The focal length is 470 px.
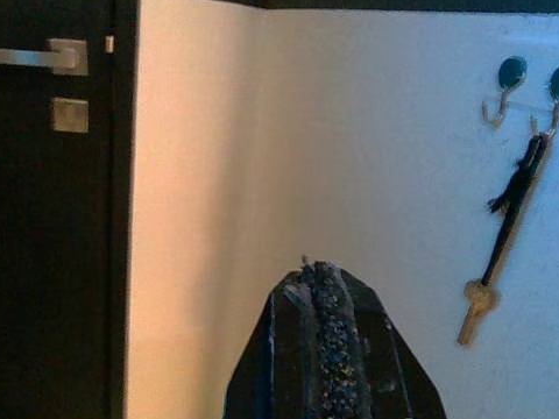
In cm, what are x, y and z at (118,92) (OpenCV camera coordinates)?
(-25.8, -18.8, 75.2)

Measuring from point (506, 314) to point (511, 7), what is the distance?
201 millimetres

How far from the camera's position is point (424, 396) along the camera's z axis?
0.245ft

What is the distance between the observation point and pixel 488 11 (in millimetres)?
336

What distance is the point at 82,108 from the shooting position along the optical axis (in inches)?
29.54

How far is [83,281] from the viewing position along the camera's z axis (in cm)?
85.0

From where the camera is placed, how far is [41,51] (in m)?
0.708

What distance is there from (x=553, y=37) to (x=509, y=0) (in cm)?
5.1

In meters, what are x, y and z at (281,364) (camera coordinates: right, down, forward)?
(0.000, 0.025, 0.075)

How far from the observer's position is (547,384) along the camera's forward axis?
10.54 inches

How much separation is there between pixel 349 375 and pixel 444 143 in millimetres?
320

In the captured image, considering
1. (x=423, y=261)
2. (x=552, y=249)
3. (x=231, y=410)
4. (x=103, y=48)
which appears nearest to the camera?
(x=231, y=410)

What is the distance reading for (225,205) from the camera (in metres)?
0.855

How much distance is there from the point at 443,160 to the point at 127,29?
1.850ft

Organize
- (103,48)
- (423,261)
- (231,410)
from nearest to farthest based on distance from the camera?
(231,410) < (423,261) < (103,48)

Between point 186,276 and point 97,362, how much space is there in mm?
259

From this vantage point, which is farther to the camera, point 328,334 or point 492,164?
point 492,164

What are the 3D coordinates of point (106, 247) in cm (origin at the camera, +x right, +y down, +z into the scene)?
(-31.1, 6.8, 83.7)

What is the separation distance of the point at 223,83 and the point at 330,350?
758 mm

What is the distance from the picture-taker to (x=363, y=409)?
6.9cm

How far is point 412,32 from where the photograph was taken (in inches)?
16.25

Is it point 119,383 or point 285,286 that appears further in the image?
point 119,383
